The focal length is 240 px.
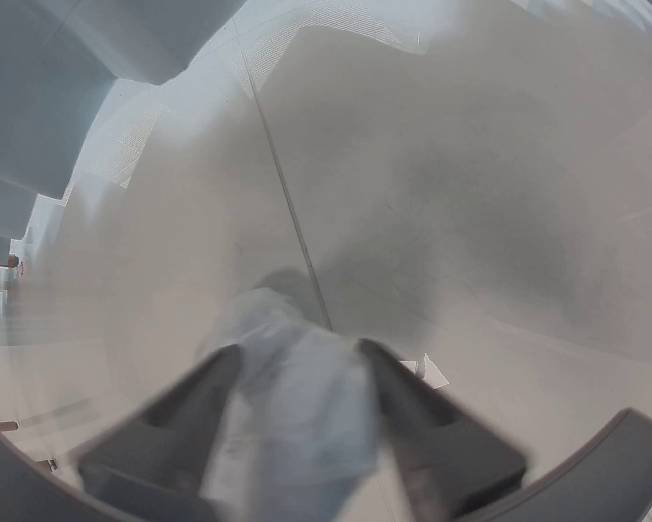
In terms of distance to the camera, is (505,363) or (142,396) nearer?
(505,363)

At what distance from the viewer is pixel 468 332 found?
10.7cm

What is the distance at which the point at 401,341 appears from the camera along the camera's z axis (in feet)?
0.372

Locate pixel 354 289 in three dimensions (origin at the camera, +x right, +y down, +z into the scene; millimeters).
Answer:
(14, 14, 120)

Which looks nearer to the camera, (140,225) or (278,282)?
(278,282)

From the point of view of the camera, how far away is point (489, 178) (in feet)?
0.351

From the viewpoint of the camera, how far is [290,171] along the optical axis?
13.1 cm

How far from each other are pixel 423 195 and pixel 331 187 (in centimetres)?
4.9

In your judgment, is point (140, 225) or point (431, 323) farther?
point (140, 225)

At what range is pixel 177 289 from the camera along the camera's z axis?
5.59 inches

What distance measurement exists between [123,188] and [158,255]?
0.296 feet

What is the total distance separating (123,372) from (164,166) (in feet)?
0.585

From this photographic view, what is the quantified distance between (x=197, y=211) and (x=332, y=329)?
0.114 m

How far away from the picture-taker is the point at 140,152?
0.534 feet

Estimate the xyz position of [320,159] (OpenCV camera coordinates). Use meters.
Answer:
(-0.003, -0.057, 0.127)

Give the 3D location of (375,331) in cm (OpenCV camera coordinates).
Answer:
(2.5, 3.5, 11.6)

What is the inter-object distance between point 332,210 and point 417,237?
46 mm

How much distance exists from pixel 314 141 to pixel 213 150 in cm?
7.4

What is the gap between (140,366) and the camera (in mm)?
147

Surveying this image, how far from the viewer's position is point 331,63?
5.08 inches

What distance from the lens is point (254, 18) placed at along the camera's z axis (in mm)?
148
